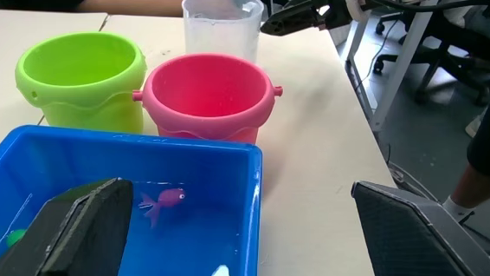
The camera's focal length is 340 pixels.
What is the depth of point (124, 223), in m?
0.091
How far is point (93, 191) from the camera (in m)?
0.077
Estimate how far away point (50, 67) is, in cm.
34.7
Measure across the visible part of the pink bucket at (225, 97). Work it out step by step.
Real span ≈ 12.0 cm
Edges: (139, 91), (273, 101)
Span in pixels = √((273 - 139)² + (101 - 91)²) = 134 px
